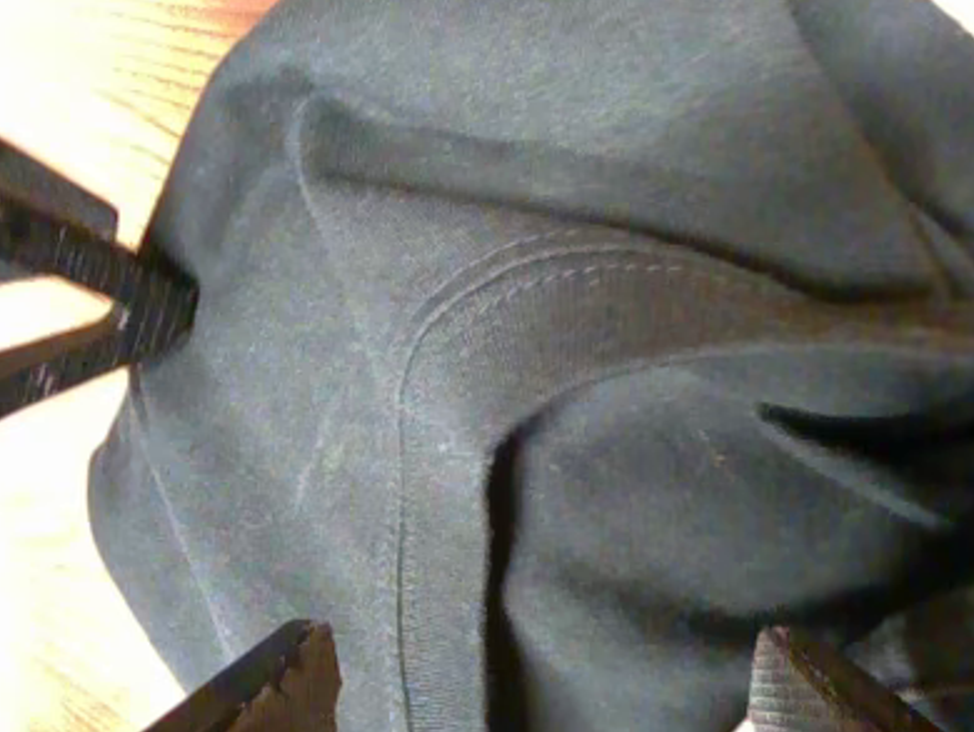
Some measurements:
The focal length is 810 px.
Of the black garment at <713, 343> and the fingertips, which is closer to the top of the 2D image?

the black garment at <713, 343>

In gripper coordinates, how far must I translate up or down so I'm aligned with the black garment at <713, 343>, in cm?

2.1 centimetres up

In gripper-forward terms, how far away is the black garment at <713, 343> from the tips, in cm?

approx. 4.9 centimetres

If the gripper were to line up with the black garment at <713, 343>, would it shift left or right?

right

